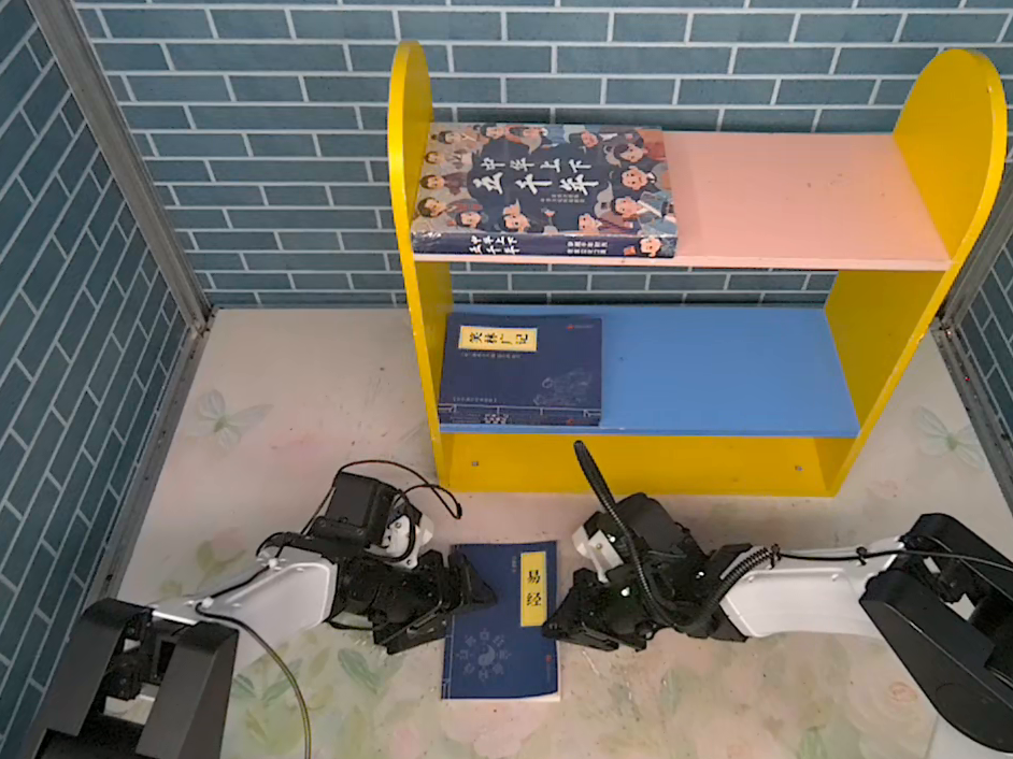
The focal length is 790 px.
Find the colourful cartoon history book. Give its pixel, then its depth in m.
(486, 189), 0.736 m
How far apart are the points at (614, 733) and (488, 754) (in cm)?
13.4
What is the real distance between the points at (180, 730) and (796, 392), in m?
0.74
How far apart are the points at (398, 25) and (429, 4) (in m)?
0.05
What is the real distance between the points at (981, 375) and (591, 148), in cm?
79.7
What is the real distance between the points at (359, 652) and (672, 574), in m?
0.38
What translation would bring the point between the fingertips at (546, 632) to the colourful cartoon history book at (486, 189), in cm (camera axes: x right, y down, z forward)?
-5.6, -46.3, -15.9
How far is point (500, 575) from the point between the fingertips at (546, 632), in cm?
9.6
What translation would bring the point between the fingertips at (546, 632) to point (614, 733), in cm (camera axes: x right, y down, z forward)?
7.2, 8.9, -5.6
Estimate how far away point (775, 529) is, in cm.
100.3
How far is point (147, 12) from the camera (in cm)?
92.8
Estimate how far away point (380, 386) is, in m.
1.16
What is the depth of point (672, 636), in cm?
89.9
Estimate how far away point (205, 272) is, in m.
1.25
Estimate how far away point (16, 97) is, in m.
0.87
